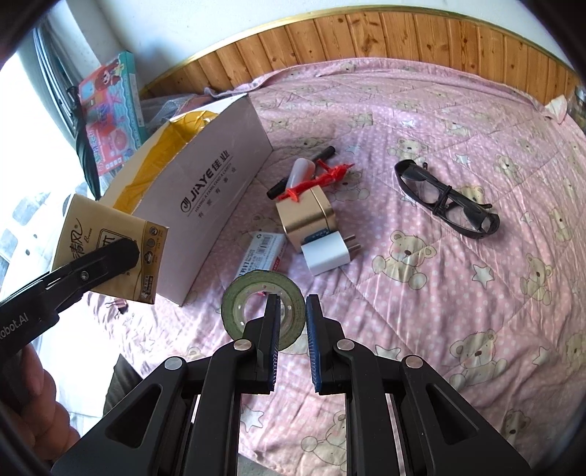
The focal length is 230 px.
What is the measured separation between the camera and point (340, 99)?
1.441 feet

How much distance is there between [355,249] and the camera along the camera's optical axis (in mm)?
232

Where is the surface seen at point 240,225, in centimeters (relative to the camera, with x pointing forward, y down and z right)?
(30.5, -2.4, -6.8)

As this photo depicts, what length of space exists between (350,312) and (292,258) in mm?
89

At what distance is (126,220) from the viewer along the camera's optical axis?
112mm

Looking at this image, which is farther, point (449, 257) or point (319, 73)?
point (319, 73)

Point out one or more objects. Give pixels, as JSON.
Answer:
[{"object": "tape", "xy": [264, 311]}]

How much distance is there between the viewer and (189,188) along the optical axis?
0.25 meters

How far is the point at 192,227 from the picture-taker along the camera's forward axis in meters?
0.26

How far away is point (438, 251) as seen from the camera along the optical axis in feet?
0.65

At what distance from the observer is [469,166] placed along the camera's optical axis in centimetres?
23.9

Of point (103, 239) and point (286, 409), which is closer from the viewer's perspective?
point (103, 239)

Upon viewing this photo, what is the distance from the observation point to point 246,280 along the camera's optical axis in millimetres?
127

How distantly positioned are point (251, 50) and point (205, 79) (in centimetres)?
24.2

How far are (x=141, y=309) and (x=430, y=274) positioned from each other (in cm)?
37.9

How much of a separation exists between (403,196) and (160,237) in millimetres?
261

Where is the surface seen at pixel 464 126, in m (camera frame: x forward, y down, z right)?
(0.283, -0.216, 0.325)

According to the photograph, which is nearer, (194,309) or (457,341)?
(457,341)
